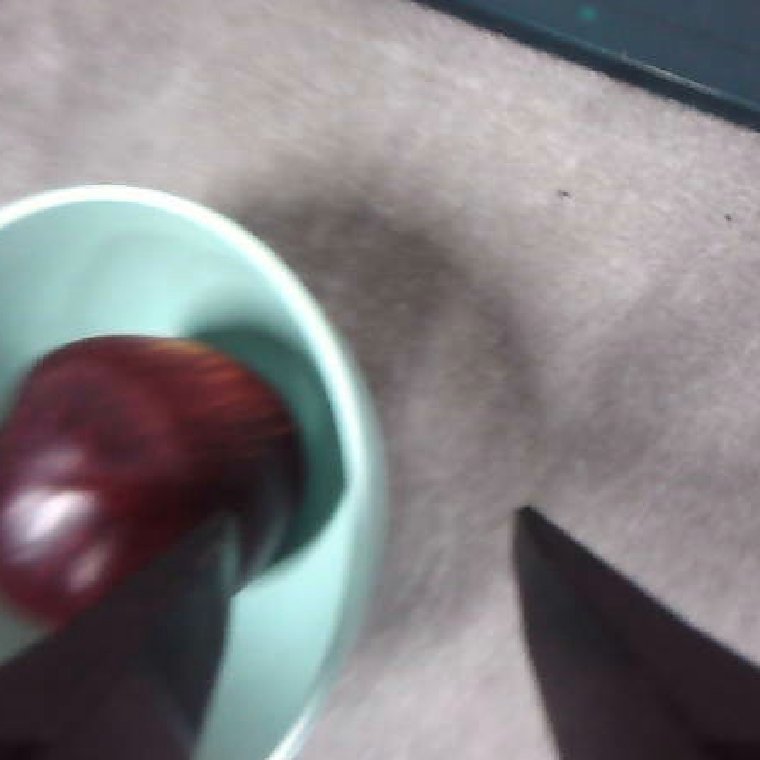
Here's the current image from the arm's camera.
Sideways adjustment for the pale teal ceramic bowl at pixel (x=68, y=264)? Measure in m.
Approximately 0.067 m left.
How much farther forward along the approach axis is the pale teal ceramic bowl than the fingertips? Measure in m.
0.059 m forward.
Which one, up or down in the camera frame, makes the tool point straight at the pale teal ceramic bowl?
Needs to go up.
